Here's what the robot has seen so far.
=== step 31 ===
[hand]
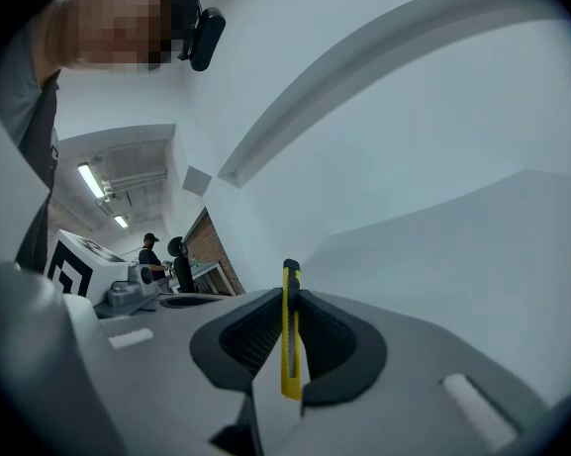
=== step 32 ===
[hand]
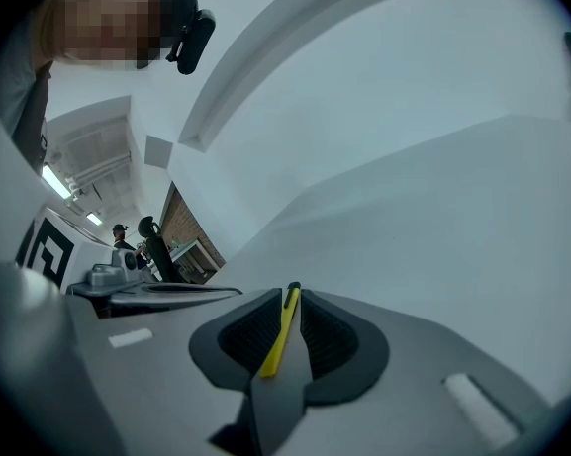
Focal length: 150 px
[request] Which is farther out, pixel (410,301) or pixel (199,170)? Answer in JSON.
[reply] {"estimate": "pixel (199,170)"}
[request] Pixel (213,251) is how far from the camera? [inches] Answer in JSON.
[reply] {"estimate_in": 84.3}
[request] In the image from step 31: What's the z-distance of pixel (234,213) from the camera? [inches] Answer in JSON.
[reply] {"estimate_in": 46.3}
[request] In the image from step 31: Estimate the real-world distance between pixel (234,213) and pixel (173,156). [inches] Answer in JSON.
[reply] {"estimate_in": 81.0}
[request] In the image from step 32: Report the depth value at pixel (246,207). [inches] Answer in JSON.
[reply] {"estimate_in": 42.7}
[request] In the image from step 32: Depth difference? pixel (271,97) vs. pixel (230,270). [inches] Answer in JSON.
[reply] {"estimate_in": 8.2}
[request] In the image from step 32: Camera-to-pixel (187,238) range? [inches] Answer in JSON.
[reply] {"estimate_in": 97.8}
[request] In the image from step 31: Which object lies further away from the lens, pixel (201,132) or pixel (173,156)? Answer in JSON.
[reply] {"estimate": "pixel (173,156)"}
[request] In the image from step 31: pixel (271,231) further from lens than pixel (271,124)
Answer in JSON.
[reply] {"estimate": true}
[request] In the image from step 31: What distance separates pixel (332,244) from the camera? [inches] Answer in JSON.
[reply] {"estimate_in": 26.7}
